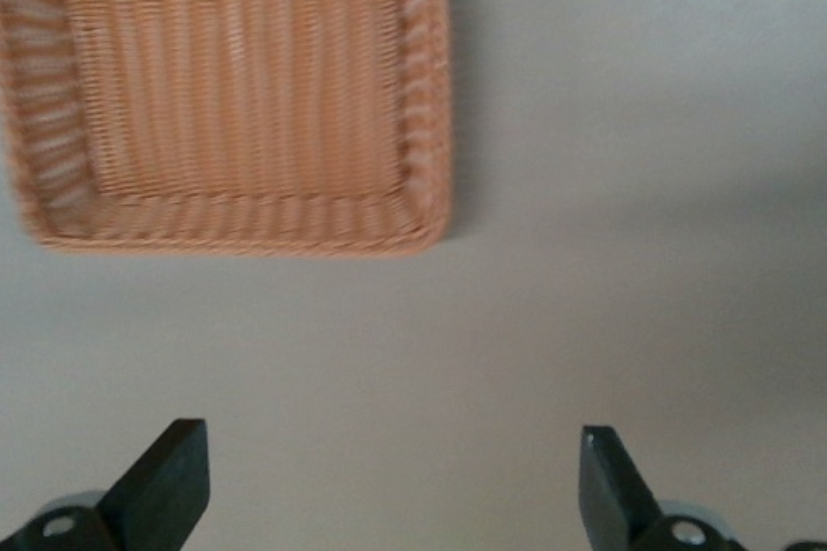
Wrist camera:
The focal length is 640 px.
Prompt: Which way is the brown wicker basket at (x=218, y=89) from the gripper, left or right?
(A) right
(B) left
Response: (B)

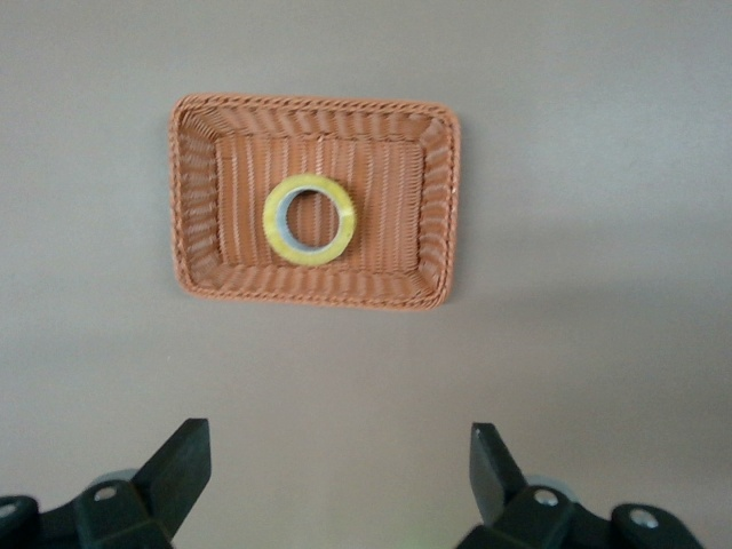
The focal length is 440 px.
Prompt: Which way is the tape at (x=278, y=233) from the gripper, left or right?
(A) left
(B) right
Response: (A)

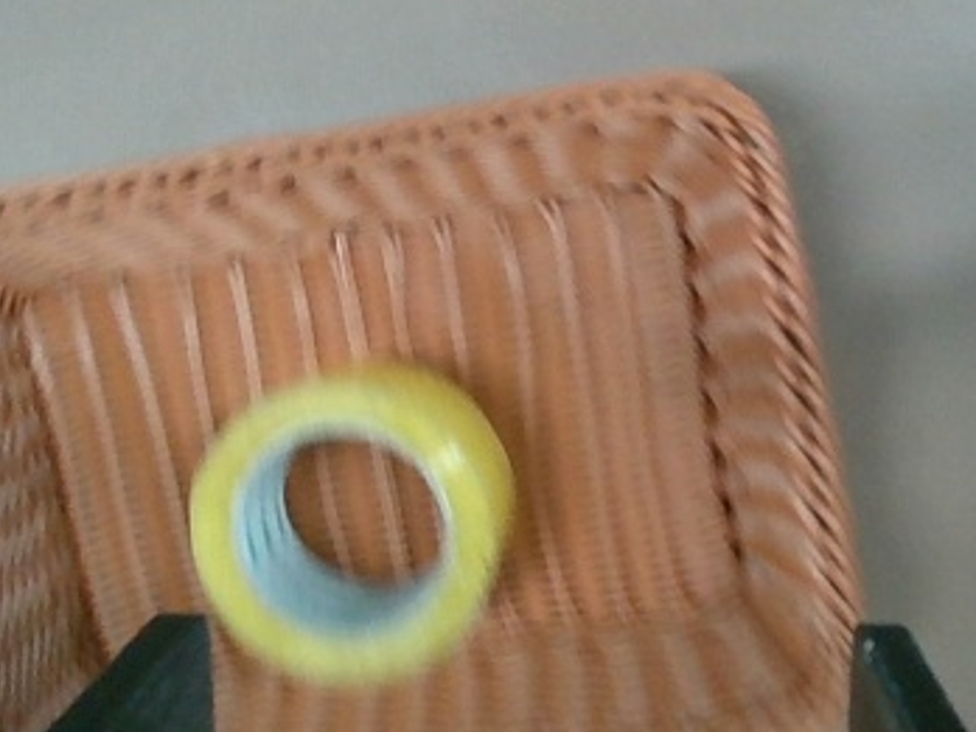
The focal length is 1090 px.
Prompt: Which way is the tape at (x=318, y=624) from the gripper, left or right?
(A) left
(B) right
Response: (A)

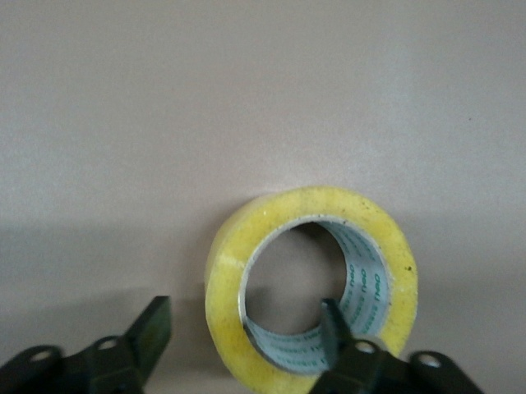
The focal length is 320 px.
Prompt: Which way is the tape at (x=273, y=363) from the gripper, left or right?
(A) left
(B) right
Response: (B)

